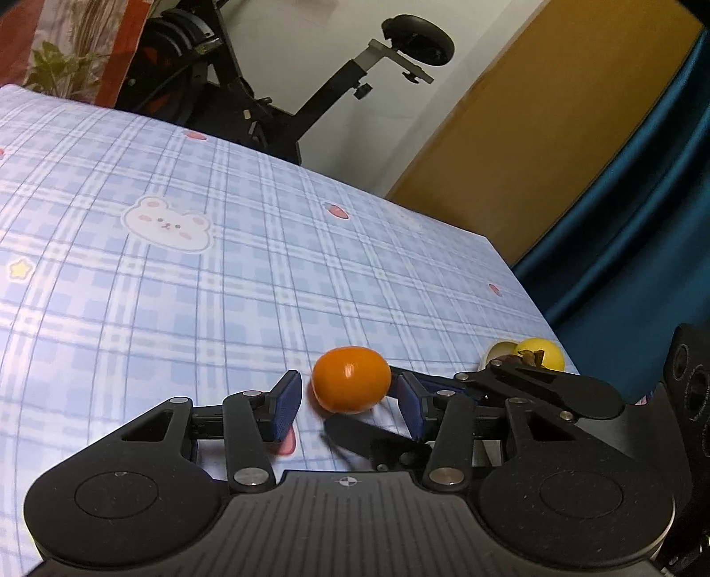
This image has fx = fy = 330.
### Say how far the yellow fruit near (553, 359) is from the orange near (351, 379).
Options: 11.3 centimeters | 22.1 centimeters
22.1 centimeters

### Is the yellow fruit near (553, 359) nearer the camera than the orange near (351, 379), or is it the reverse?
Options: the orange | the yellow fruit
the orange

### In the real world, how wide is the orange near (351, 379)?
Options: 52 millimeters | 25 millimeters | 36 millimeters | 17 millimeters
36 millimeters

